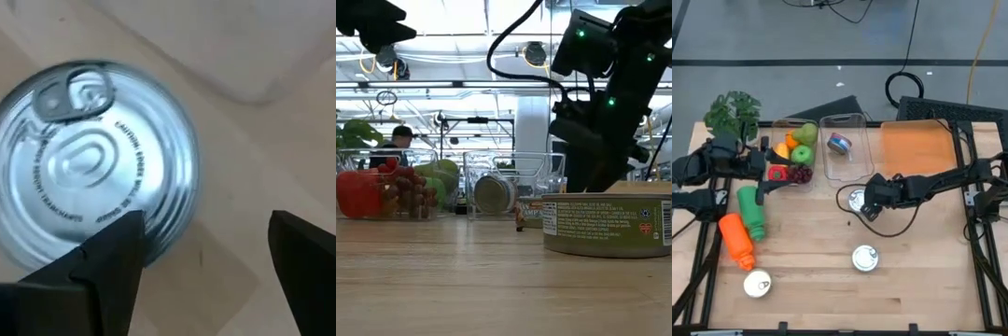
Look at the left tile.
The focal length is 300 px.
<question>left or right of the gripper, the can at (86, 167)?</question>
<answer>Left.</answer>
